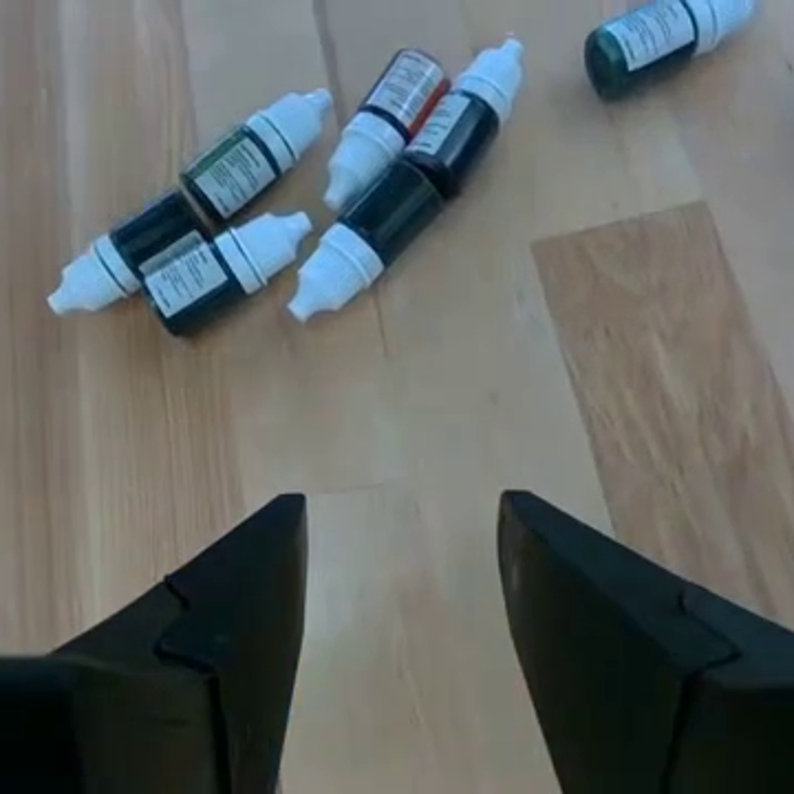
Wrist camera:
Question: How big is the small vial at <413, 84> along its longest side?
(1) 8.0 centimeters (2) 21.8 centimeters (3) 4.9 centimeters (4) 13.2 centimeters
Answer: 3

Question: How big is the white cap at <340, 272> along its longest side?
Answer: 2.7 centimeters

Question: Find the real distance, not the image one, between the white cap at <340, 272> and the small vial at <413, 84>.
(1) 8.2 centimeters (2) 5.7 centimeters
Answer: 2

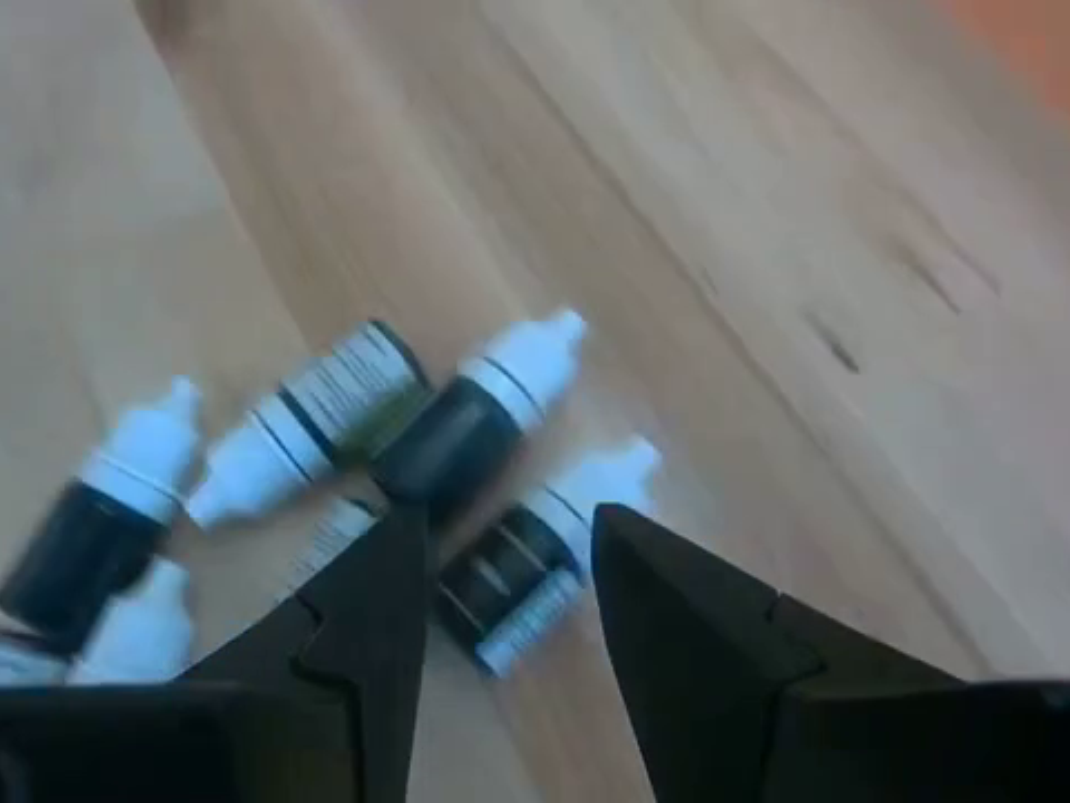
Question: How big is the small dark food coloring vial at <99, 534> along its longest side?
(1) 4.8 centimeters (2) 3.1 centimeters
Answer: 1

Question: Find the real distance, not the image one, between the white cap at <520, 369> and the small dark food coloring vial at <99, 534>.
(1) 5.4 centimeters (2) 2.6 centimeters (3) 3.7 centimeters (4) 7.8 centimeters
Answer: 4

